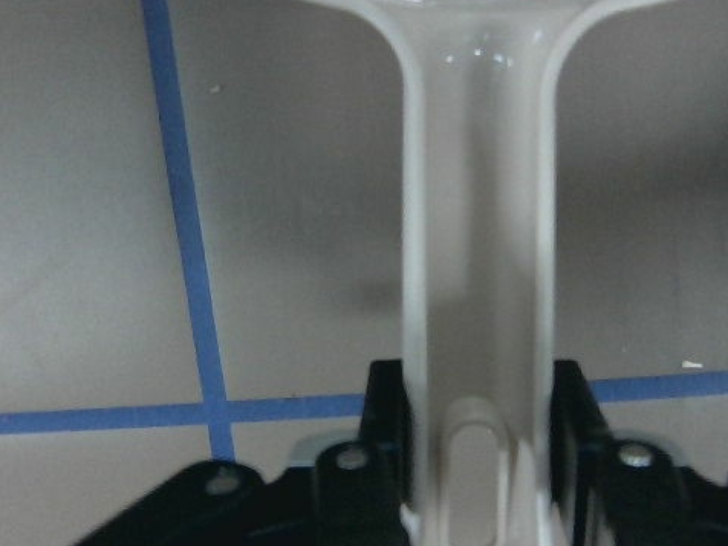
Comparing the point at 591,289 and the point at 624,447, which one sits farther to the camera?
the point at 591,289

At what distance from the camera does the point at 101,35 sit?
0.282m

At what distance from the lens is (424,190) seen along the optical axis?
14.9 cm

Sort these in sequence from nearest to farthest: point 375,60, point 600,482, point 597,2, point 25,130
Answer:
point 600,482 → point 597,2 → point 375,60 → point 25,130

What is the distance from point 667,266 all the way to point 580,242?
3.6cm

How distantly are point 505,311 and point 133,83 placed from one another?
19.8cm

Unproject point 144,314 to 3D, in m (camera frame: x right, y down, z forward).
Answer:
(-0.089, 0.017, 0.298)

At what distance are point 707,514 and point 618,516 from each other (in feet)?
0.073

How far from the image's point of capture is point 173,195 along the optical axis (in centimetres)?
28.9

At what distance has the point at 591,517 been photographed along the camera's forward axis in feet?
0.359

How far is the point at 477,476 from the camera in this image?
0.149 metres

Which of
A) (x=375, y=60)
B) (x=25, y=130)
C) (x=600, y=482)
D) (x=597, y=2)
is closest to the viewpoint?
(x=600, y=482)

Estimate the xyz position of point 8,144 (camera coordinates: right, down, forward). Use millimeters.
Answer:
(-141, -51, 292)

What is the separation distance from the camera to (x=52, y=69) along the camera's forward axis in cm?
28.6

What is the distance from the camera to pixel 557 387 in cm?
13.9

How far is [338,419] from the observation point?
11.56 inches

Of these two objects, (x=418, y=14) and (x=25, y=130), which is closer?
(x=418, y=14)

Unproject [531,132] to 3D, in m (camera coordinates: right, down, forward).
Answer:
(0.035, -0.030, 0.146)

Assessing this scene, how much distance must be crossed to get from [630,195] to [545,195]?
138 millimetres

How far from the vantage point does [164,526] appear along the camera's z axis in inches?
3.76

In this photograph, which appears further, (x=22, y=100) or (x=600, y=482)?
(x=22, y=100)

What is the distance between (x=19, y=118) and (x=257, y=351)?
132 millimetres
